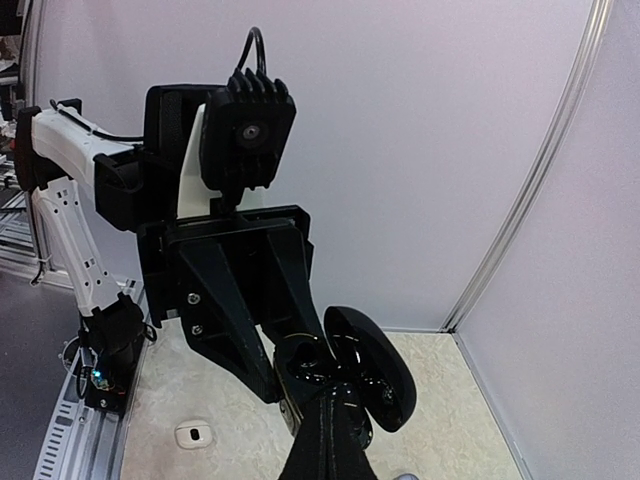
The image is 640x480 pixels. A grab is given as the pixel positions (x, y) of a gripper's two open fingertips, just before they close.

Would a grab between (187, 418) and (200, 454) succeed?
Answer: Yes

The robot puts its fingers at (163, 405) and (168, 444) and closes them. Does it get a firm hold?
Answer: No

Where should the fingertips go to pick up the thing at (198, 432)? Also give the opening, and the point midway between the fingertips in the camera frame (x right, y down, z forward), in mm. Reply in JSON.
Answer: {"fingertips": [[188, 419], [198, 453]], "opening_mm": 61, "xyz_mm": [-193, 298, 430]}

